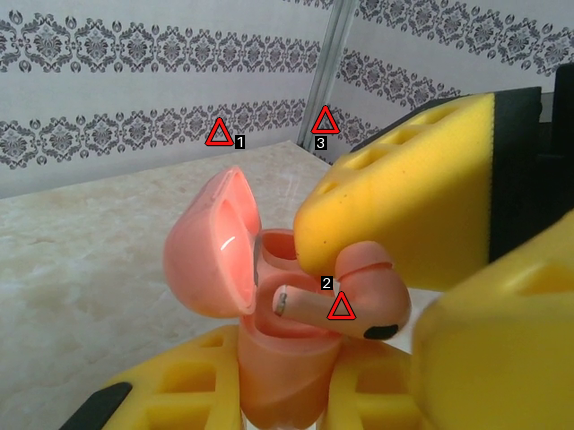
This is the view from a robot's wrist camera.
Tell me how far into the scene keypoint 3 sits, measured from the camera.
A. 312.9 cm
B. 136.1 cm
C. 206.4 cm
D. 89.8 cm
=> D
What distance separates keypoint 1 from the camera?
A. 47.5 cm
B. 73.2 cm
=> B
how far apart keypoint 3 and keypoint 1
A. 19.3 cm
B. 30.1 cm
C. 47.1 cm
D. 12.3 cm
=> B
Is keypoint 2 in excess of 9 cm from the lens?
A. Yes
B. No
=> B
